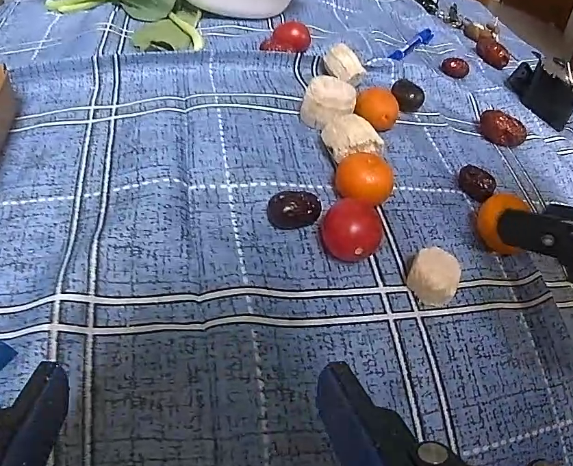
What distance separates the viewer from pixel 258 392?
16.0 centimetres

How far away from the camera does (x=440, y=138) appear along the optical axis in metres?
0.30

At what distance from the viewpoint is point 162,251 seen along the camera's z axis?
0.19 meters

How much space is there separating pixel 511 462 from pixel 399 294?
0.10 meters

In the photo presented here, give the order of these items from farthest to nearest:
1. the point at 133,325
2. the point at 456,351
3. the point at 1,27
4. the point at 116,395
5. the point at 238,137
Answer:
the point at 1,27 > the point at 238,137 > the point at 456,351 > the point at 133,325 > the point at 116,395

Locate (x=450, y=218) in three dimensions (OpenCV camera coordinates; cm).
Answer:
(10.4, -1.0, 25.0)

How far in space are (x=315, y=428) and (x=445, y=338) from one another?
8.1 cm

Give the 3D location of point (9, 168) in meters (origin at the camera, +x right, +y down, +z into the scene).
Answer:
(-0.167, -0.042, 0.214)

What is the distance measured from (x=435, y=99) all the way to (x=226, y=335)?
283mm

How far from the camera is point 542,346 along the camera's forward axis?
0.657ft

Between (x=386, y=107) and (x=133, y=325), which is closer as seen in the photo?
(x=133, y=325)

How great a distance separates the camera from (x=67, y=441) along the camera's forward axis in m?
0.13

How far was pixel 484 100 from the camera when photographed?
367 mm

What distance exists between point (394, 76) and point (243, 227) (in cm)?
22.1

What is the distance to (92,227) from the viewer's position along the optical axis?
0.642ft

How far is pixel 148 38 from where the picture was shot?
1.078ft

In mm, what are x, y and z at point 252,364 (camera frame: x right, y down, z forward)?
(-13, 54, 168)

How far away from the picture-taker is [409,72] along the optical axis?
0.34 metres

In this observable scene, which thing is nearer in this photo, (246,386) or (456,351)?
(246,386)

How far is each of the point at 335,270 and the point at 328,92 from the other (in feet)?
0.40

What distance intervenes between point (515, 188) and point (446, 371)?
0.17 m

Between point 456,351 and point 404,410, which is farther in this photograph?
point 456,351

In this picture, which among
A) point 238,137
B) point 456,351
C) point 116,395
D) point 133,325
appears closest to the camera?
point 116,395
